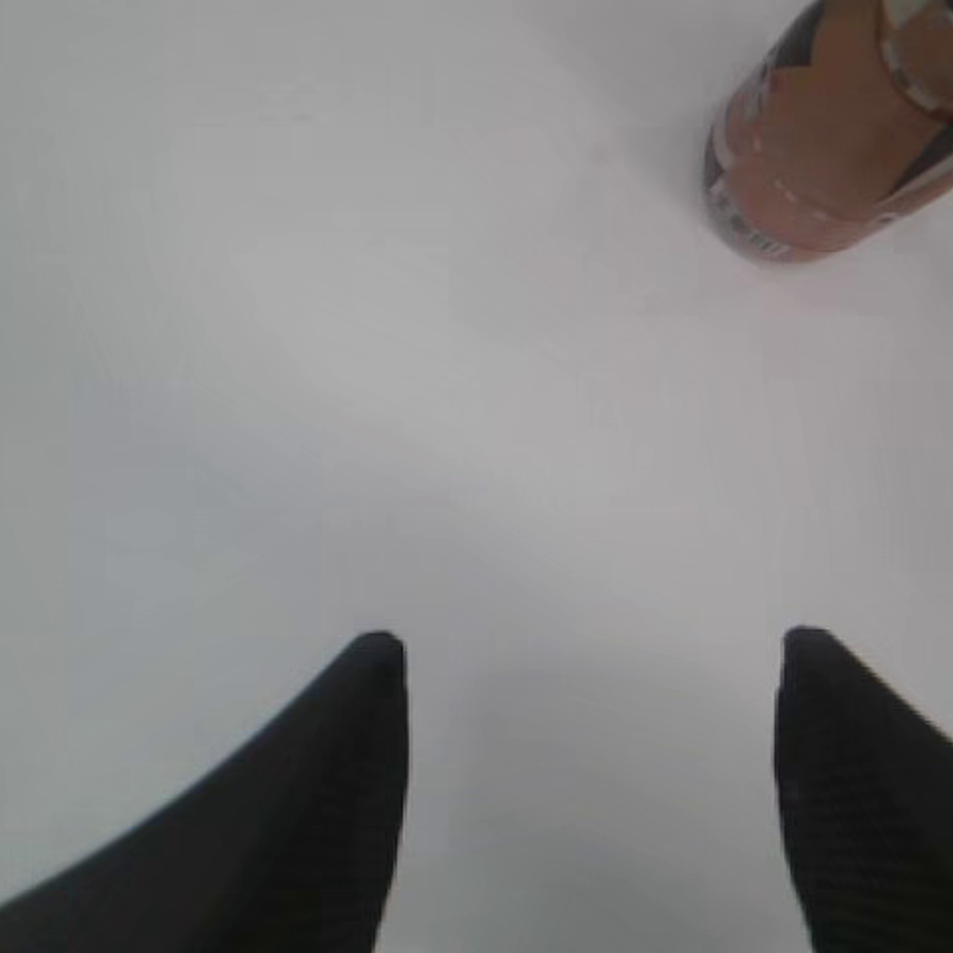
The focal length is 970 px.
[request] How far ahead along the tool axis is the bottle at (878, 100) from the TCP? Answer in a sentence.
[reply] Depth-wise, along the approach, the bottle at (878, 100) lies in front of the fingers by 117 mm.
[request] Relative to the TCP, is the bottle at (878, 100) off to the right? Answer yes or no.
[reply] yes
